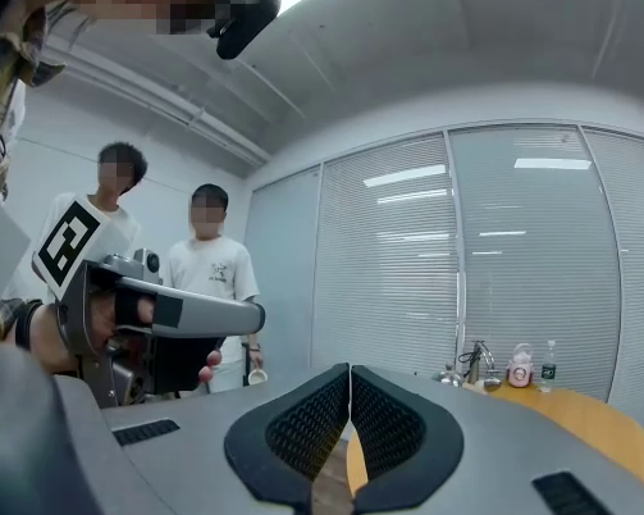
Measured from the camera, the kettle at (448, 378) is 0.41 m away.
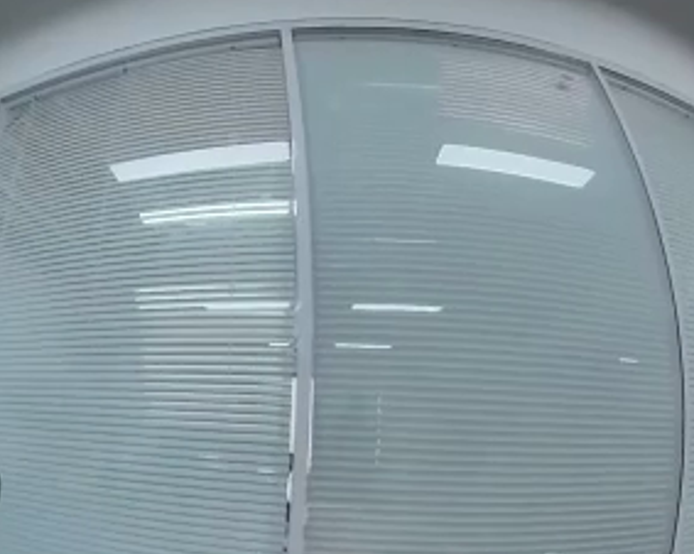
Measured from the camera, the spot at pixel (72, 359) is 0.72 m away.
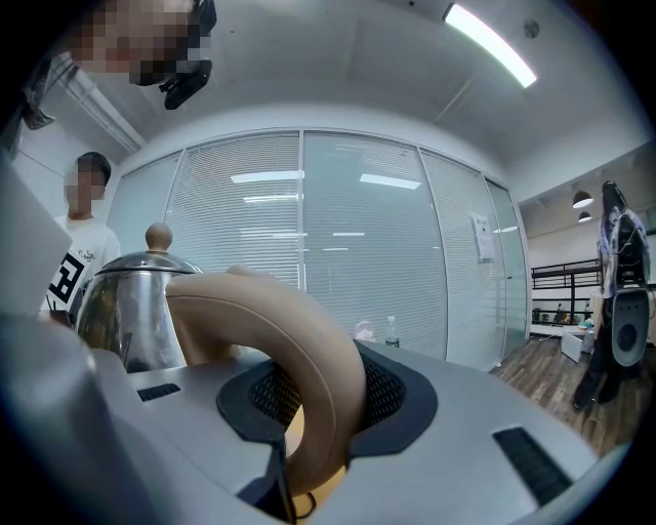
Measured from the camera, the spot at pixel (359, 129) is 1.11 m away.
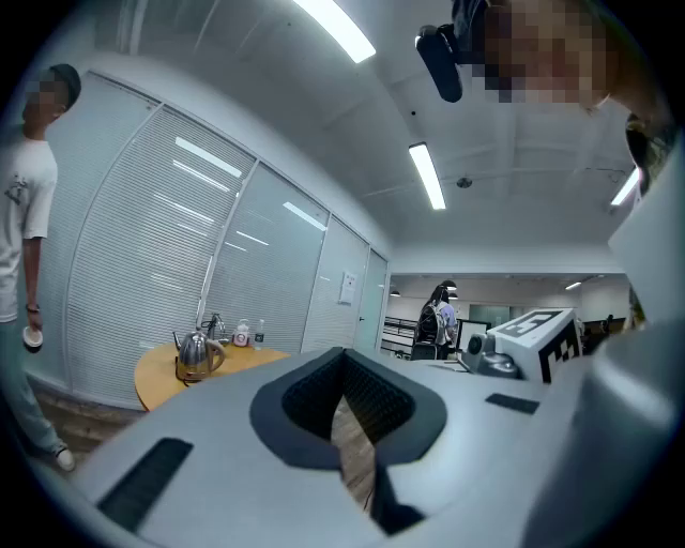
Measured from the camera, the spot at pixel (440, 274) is 3.05 m away.
